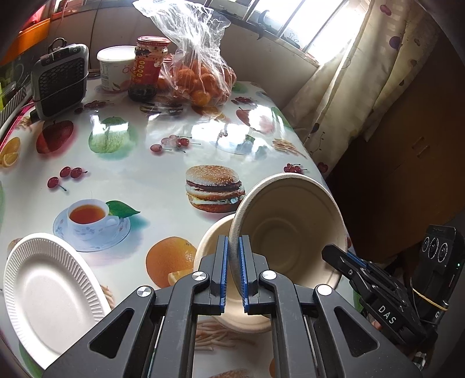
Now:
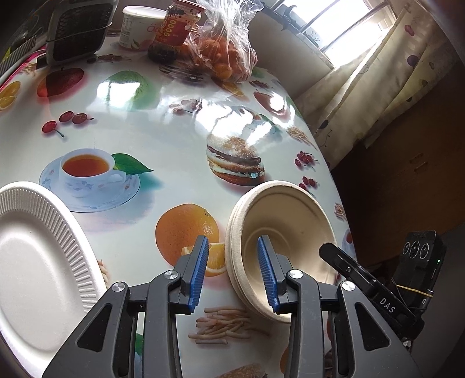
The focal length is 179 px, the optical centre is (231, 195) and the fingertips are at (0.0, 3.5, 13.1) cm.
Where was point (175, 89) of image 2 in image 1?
[155, 128]
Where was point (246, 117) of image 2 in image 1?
[230, 139]
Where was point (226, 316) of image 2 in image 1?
[211, 327]
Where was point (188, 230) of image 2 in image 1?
[172, 259]
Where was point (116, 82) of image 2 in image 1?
[102, 132]
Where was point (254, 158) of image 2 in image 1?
[234, 183]
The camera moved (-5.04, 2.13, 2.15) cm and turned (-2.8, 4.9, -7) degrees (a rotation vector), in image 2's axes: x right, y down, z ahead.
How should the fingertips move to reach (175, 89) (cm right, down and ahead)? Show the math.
Same point in image 1: (155, 128)
Lens distortion: large, but it mostly cancels out here
Corrected for the turn = (155, 128) rotated by (2.8, -4.9, 7) degrees = (144, 105)
Shift in x = 144 - 175 = -31 px
Pixels from centre = 144 - 231 = -87 px
Depth = (focal length · move right - pixels from centre · move ahead) / shift = (179 · (-5.04) - (-87) · 2.15) / (-31) = (-902.16 - (-187.05)) / (-31) = -715.11 / (-31) = 23.1 cm
Right of the camera ≈ -8.6 cm
Down from the camera ≈ -16.3 cm
Offset = (right, down, depth) - fingertips = (-8.6, -16.3, 23.1) - (0.0, 3.5, 13.1) = (-8.6, -19.8, 10.0) cm
Would closing now pinch that exact spot? no
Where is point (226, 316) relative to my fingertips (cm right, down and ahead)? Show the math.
Same point in image 1: (211, 327)
Lens distortion: too large to triangulate
Estimated depth ≈ 14.3 cm
Right of the camera ≈ -0.4 cm
Down from the camera ≈ 11.6 cm
Offset = (right, down, depth) - fingertips = (-0.4, 11.6, 14.3) - (0.0, 3.5, 13.1) = (-0.4, 8.1, 1.2) cm
Would closing now pinch that exact spot? no
